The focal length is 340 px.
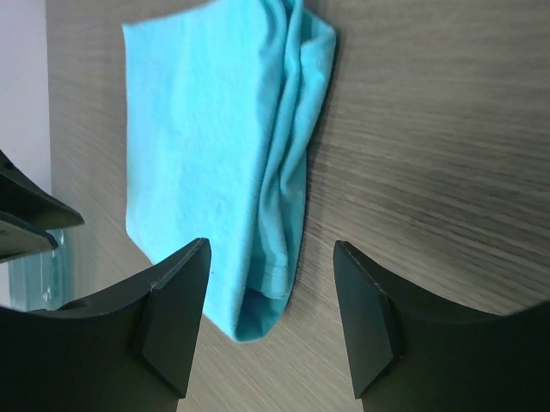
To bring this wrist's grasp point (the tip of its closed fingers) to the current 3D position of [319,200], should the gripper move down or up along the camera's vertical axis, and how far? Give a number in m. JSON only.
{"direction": "up", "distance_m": 0.021}

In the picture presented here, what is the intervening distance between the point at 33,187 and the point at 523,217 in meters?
0.355

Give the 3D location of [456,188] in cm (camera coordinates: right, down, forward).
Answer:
(7.6, -0.7, 14.2)

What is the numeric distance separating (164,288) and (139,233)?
24.9 centimetres

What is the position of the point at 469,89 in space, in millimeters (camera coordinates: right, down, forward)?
(78, -47, 135)

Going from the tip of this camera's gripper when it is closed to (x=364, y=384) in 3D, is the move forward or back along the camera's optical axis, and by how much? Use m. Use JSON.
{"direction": "back", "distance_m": 0.052}

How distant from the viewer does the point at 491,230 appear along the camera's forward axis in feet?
0.439

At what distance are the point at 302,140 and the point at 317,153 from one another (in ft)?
0.045

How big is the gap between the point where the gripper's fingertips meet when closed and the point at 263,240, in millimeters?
50

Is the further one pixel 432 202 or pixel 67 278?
pixel 67 278

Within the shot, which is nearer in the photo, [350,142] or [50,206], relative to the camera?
[350,142]

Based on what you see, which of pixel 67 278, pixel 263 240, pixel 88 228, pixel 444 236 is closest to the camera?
pixel 444 236

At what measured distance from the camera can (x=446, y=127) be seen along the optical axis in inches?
5.61

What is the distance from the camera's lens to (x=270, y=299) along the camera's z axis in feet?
0.718

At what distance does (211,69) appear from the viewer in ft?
0.740

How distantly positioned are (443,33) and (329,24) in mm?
63

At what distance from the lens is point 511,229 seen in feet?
0.422

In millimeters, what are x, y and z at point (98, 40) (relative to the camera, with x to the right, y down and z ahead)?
(-230, -214, 431)

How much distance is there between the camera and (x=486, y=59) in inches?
5.11

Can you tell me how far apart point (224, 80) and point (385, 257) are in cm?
14.4

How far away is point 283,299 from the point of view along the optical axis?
0.215 meters

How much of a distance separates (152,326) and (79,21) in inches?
21.82

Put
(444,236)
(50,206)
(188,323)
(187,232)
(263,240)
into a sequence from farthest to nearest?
1. (50,206)
2. (187,232)
3. (263,240)
4. (444,236)
5. (188,323)

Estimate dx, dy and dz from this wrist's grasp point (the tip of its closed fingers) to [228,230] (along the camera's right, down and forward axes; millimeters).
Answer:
(-26, -3, 52)

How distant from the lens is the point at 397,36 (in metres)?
0.154

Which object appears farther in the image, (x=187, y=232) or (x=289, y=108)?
(x=187, y=232)

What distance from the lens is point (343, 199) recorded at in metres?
0.183
